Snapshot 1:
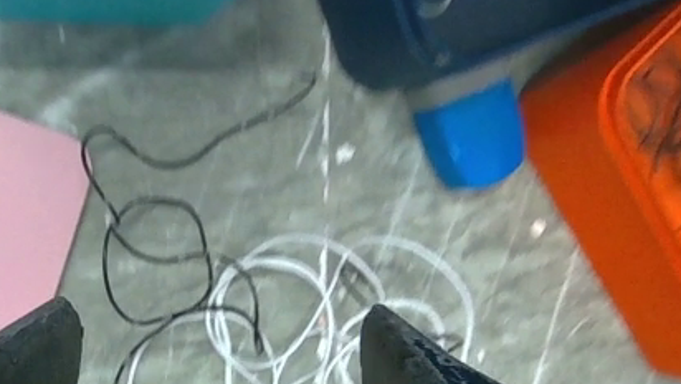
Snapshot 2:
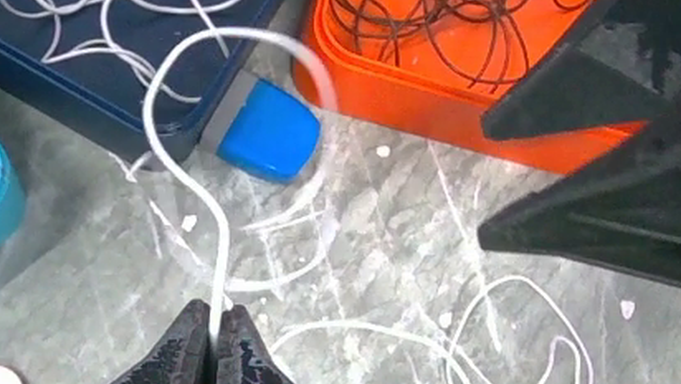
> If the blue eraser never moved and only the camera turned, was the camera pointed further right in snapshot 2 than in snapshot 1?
yes
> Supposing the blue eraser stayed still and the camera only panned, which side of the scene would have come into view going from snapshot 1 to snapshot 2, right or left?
right
